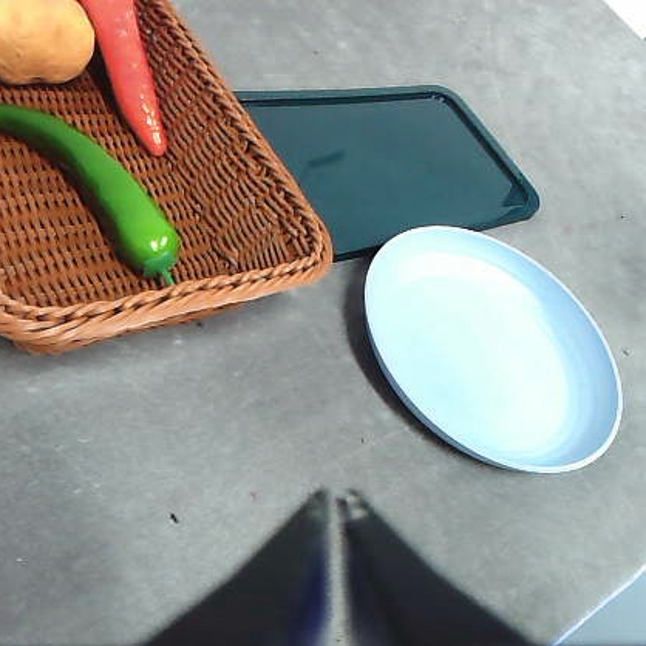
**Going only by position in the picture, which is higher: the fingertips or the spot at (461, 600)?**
the fingertips

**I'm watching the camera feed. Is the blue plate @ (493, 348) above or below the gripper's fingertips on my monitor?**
above

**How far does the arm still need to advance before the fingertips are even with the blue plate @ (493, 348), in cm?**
35.8

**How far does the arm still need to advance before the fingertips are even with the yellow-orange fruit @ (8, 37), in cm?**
32.4

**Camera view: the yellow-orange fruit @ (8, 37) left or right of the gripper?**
left

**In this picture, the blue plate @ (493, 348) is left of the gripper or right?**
right

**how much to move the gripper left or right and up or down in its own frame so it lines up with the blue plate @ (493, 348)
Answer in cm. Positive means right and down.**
11.2, 8.7

